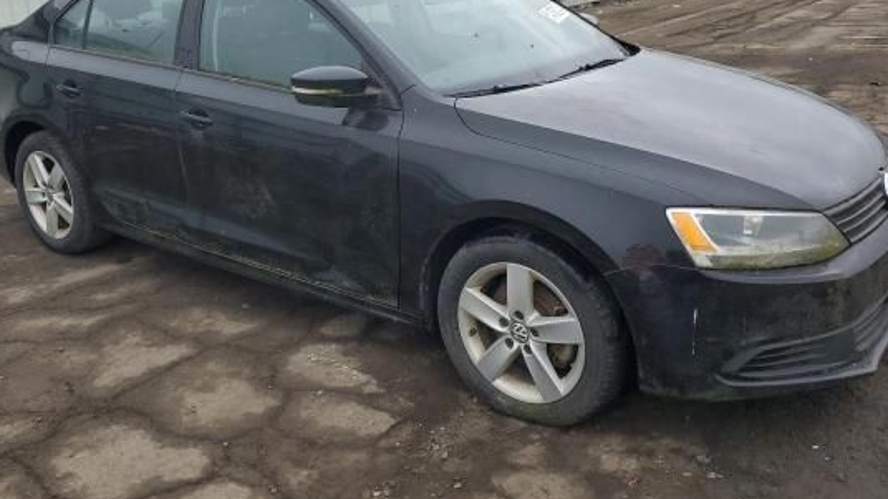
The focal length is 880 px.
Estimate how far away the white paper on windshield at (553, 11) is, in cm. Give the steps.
Opposite edges: (542, 6), (565, 20)
Actual size ≈ 12.8 cm
Apparent size = √((565 − 542)² + (20 − 6)²) = 27 px
Depth = focal length × actual size / apparent size = 880 × 12.8 / 27 = 417.2 cm
